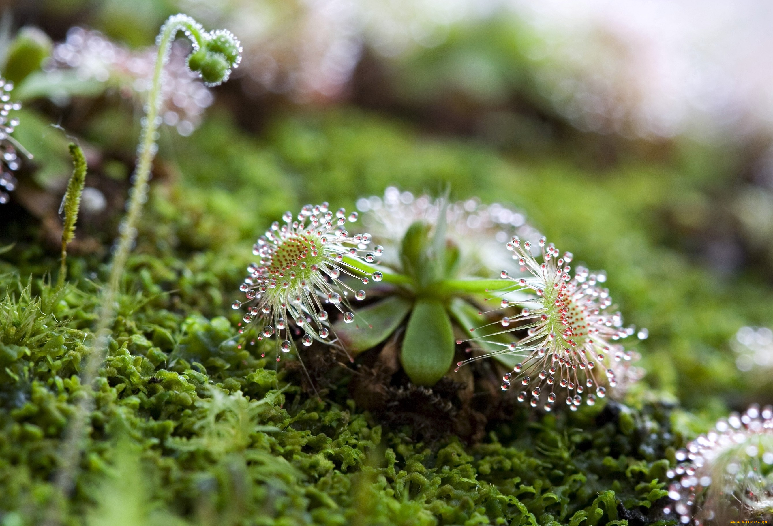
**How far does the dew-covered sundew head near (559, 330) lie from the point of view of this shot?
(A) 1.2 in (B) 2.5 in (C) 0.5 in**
(B)

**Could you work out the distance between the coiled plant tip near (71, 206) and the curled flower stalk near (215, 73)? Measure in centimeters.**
1.7 cm

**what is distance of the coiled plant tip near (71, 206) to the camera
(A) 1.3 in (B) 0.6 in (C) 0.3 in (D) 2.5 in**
(D)

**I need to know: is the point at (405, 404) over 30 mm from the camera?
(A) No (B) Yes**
(B)

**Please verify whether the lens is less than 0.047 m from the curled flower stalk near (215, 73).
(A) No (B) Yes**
(A)

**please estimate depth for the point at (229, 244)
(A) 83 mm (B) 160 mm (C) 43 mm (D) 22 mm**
(A)

